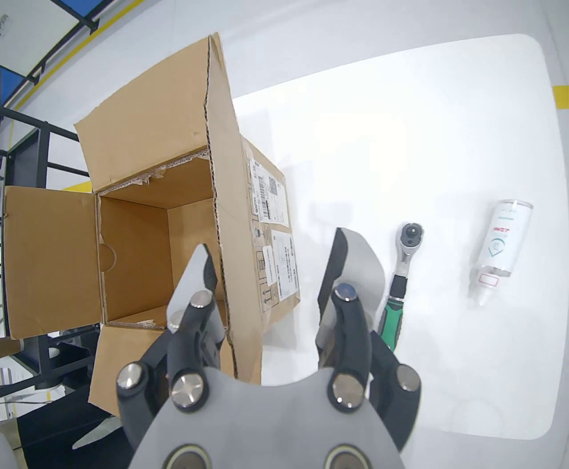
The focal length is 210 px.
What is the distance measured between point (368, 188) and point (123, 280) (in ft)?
1.467

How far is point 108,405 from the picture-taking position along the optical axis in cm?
27.6

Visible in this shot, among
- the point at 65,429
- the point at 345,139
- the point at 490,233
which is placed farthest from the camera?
the point at 65,429

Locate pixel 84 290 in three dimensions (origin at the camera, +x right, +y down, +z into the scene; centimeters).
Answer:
(-30.2, 8.6, 33.3)

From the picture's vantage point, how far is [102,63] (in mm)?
1765

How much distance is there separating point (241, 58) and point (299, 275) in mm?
1440

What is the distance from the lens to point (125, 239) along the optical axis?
1.268ft

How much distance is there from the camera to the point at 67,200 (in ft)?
1.022

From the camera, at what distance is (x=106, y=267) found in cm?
35.5

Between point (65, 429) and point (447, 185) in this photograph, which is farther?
point (65, 429)

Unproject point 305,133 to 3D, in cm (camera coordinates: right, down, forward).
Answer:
(5.5, -18.6, 38.4)

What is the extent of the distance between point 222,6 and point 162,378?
205.1cm

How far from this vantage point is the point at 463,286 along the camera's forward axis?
0.292 meters

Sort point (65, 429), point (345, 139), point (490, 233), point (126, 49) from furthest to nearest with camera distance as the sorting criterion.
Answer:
1. point (126, 49)
2. point (65, 429)
3. point (345, 139)
4. point (490, 233)

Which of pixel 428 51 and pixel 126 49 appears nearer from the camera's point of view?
pixel 428 51

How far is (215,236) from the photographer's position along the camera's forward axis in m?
0.450

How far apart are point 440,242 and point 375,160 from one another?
0.522 ft

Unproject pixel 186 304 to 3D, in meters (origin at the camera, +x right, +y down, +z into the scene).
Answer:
(-0.037, 0.029, 0.091)

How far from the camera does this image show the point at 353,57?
98.8 centimetres

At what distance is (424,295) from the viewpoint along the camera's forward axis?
31.1cm

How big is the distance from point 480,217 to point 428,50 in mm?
281

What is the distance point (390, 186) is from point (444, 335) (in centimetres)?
23.2
